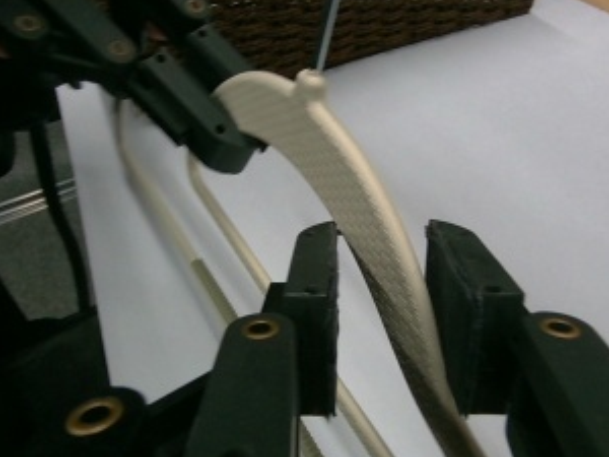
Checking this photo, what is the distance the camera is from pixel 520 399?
6.9 centimetres

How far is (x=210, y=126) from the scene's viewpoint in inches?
5.42

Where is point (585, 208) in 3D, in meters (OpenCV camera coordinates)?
(0.171, -0.012, 0.253)

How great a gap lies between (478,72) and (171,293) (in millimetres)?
297

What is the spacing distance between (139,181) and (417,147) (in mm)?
196

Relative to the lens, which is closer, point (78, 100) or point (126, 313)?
point (126, 313)

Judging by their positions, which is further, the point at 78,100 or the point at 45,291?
the point at 45,291

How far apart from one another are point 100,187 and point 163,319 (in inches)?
5.01

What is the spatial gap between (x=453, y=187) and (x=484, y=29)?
22.0cm

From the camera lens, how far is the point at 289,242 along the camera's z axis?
0.864 ft

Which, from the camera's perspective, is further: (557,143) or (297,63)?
(297,63)

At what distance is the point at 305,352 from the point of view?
0.259 feet

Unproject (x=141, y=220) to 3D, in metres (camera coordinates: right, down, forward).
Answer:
(-0.104, -0.005, 0.292)

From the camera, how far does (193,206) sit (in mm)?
294

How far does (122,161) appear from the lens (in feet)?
1.097

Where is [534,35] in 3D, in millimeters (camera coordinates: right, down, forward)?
(213, -178, 389)

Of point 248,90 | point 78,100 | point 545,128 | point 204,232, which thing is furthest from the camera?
point 78,100

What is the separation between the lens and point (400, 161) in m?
0.299

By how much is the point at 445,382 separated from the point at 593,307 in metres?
0.172

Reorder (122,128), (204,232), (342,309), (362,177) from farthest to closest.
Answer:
(122,128), (204,232), (342,309), (362,177)

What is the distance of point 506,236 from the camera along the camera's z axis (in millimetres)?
247

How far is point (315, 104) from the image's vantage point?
9.2 cm
